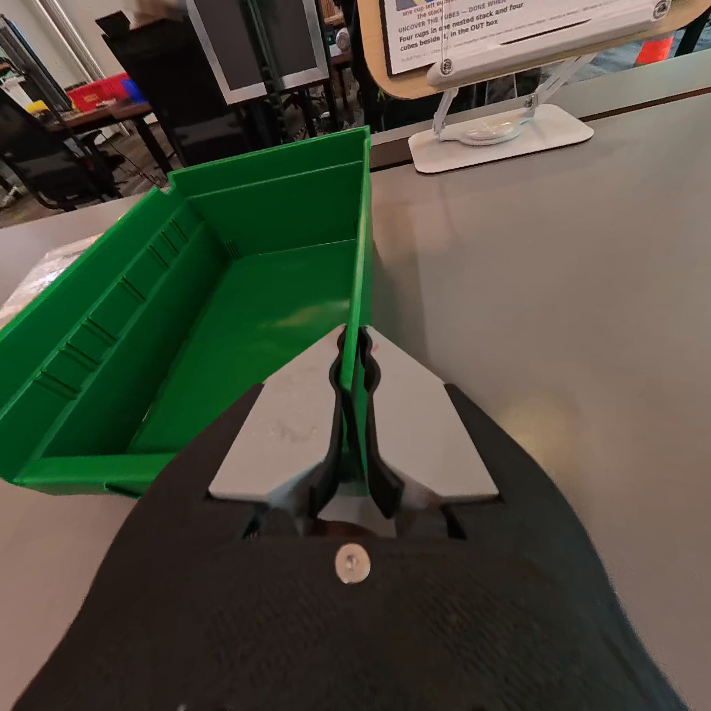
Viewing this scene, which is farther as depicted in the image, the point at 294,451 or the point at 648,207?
the point at 648,207

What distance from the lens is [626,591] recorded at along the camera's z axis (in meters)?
0.129

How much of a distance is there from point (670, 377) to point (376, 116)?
1800 millimetres

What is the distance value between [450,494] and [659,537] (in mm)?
149

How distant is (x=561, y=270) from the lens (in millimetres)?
252

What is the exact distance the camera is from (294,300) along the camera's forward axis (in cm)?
29.8

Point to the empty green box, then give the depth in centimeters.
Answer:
(246, 327), 28.8 centimeters

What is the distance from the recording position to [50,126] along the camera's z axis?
1.769 metres

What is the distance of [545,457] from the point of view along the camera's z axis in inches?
6.59

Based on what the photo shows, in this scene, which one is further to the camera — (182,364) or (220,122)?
(220,122)

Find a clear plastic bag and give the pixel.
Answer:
(34, 277)

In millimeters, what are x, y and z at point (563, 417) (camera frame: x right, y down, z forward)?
(125, 37, 178)

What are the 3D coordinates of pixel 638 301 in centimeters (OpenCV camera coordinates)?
(20.6, -3.9, 21.7)

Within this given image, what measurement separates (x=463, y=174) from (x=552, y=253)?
0.643ft

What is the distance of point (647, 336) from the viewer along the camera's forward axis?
19.9cm

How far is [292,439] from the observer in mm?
77

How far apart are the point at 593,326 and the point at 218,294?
0.346 metres

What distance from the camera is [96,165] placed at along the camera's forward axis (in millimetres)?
2029

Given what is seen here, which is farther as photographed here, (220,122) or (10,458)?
(220,122)
